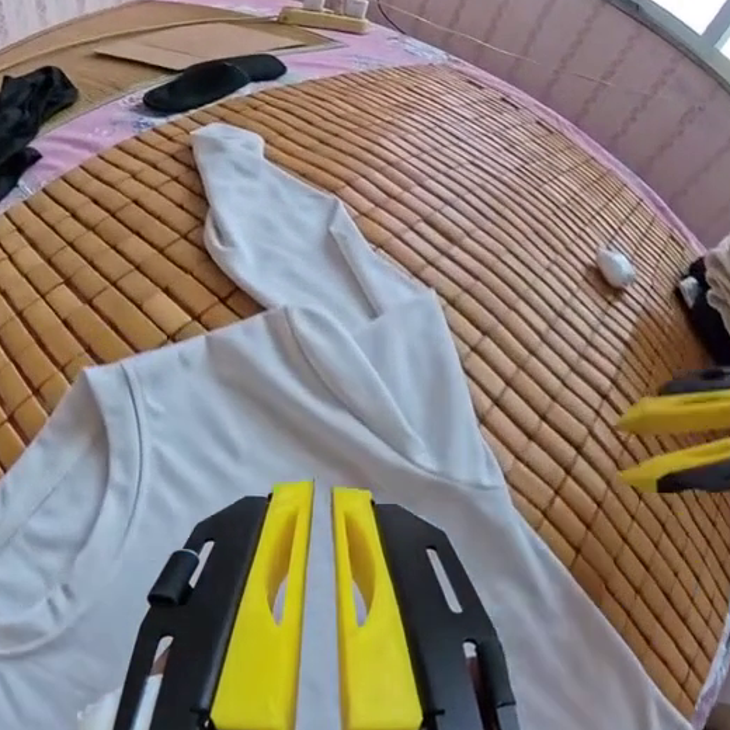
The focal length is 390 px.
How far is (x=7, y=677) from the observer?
132mm

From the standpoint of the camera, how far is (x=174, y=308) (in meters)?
0.32

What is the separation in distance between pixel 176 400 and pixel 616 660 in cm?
42.4

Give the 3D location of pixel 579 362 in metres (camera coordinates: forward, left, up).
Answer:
(0.406, -0.232, 0.014)

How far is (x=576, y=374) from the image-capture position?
0.40m

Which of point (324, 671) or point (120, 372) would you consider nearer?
point (324, 671)

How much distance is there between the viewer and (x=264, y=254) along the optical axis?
36.6 centimetres

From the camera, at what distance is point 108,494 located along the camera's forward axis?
0.720 ft

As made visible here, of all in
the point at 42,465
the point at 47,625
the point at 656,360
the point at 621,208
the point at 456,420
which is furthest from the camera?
the point at 621,208

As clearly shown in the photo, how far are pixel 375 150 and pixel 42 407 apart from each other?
0.49m

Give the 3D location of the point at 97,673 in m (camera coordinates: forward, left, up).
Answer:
(0.156, 0.168, -0.179)

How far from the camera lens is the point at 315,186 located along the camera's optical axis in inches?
17.72

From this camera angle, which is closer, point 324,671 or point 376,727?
point 376,727

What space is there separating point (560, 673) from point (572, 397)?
256mm

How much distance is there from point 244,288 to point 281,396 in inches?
4.51

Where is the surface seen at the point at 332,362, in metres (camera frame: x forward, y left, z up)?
(0.306, 0.025, 0.002)

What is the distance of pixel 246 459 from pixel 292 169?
366 millimetres

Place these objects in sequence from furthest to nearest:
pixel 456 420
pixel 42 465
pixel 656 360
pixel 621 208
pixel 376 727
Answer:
1. pixel 621 208
2. pixel 656 360
3. pixel 456 420
4. pixel 42 465
5. pixel 376 727

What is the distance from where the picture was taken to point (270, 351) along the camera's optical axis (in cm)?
30.1

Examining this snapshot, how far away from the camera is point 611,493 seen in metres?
0.33

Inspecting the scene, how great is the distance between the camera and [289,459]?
26.4 cm

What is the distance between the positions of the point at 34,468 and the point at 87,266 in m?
0.21

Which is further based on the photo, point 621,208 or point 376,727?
point 621,208
